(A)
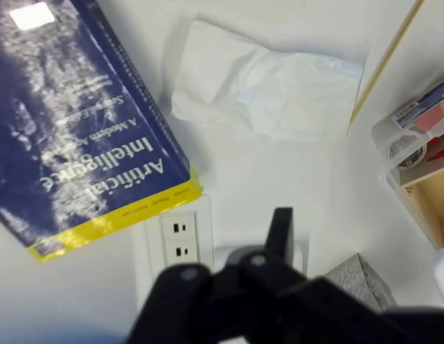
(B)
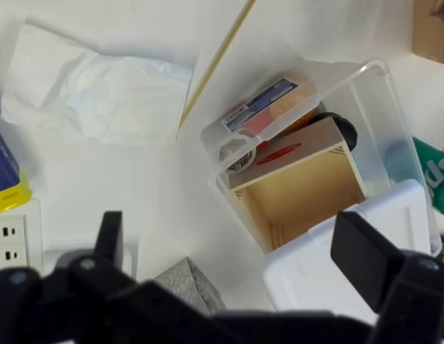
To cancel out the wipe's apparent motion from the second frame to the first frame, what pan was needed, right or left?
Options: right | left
right

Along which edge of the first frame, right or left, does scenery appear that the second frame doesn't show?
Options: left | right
left

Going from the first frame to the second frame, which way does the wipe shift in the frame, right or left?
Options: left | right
left

